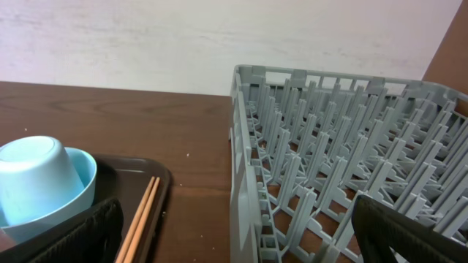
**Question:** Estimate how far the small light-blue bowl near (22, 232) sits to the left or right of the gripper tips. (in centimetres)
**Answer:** 18.6 centimetres to the left.

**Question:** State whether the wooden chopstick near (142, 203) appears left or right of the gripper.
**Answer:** Left.

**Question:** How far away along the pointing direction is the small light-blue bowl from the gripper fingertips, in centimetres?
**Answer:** 7.9 centimetres.

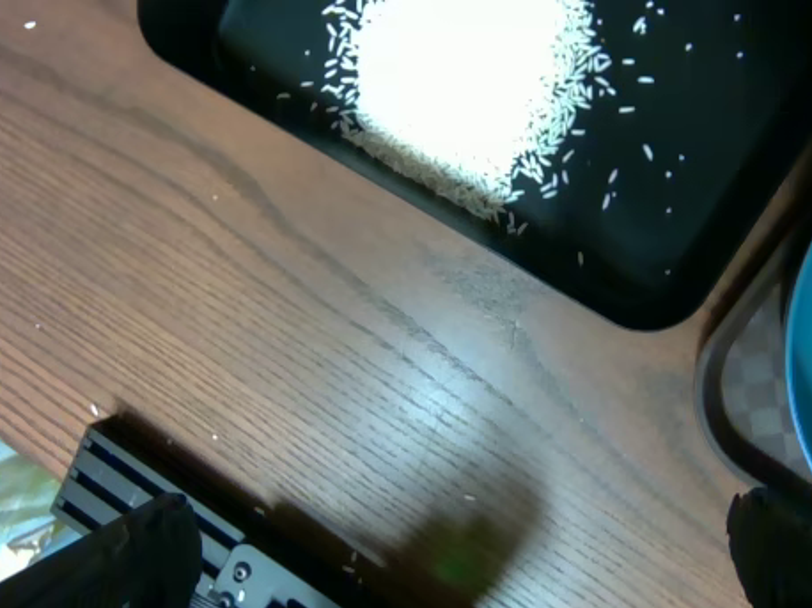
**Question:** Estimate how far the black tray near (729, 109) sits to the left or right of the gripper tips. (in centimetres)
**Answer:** 11.4 centimetres to the right.

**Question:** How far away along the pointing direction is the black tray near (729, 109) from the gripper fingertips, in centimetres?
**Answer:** 18.7 centimetres.

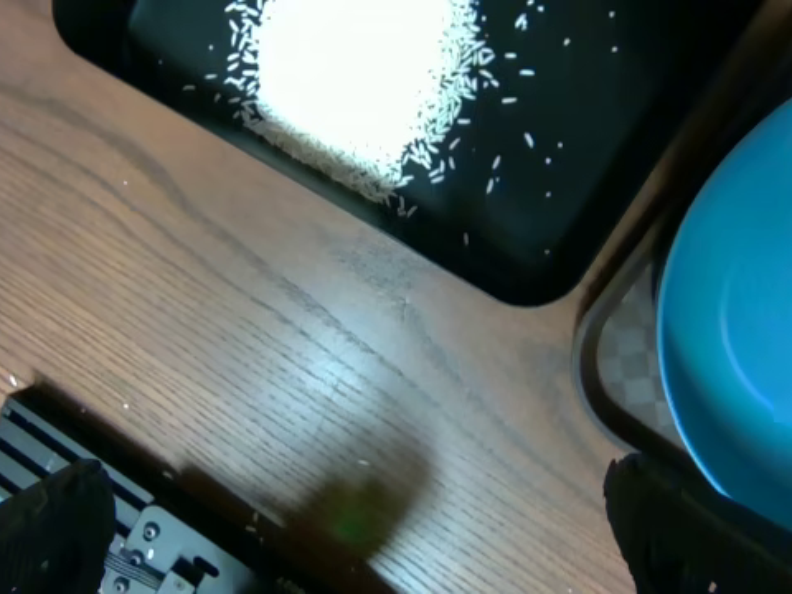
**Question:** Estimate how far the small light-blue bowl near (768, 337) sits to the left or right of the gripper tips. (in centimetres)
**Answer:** 18.7 centimetres to the right.

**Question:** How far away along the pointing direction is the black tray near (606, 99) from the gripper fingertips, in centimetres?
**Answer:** 18.7 centimetres.

